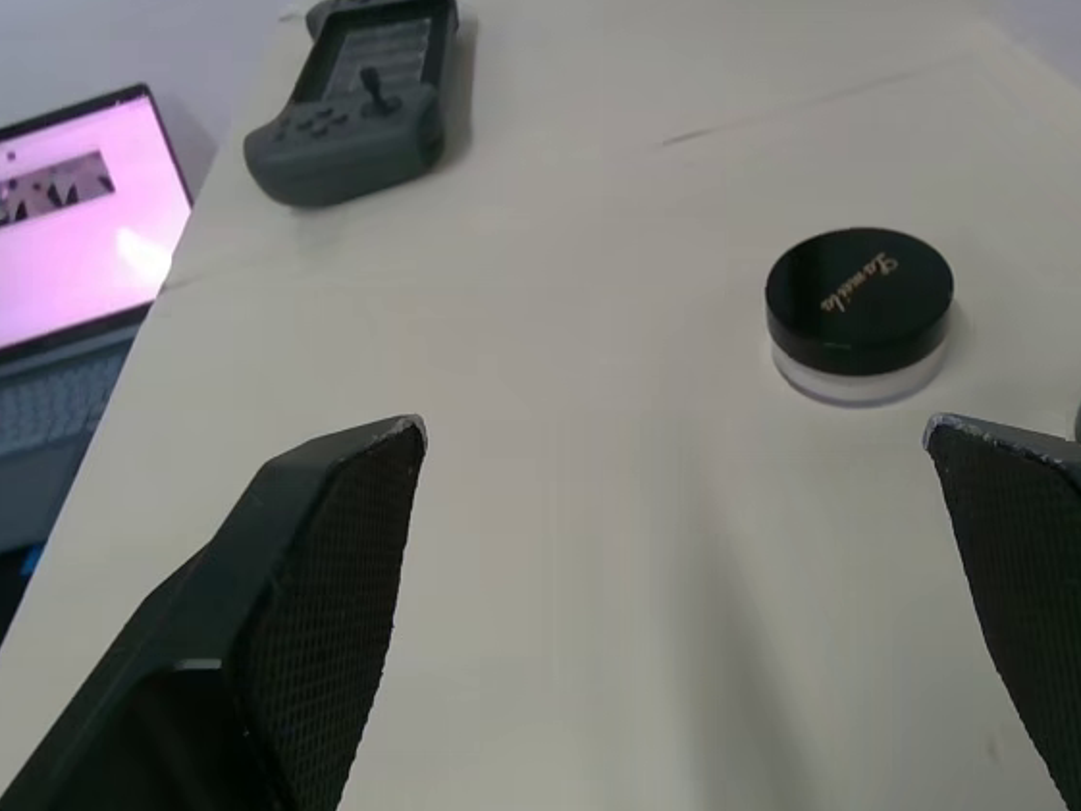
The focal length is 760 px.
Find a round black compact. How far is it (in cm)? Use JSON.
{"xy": [858, 297], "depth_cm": 21.8}
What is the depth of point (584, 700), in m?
0.18
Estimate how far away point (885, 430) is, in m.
0.21
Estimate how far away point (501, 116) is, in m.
0.42
